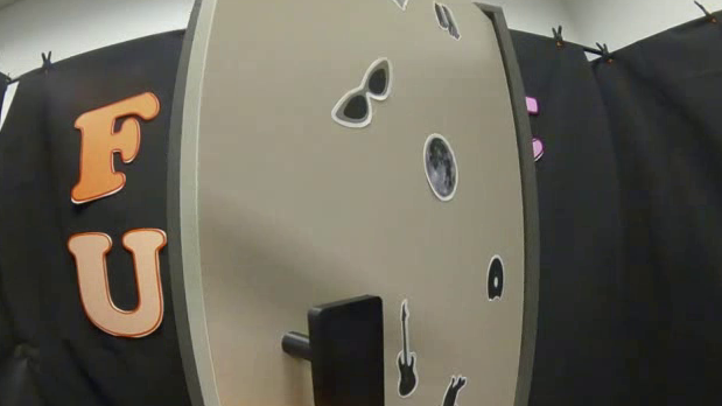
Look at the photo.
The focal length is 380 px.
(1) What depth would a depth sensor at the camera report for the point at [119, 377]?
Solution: About 56.6 cm.
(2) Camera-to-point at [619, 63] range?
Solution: About 52.5 cm.
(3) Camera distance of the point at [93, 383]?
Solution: About 55.1 cm.
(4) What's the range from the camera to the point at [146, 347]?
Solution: About 58.3 cm.
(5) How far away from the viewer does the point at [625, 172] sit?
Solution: About 52.8 cm.
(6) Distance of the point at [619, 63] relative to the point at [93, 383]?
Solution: About 122.2 cm.
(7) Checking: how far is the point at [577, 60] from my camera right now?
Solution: About 56.2 cm.
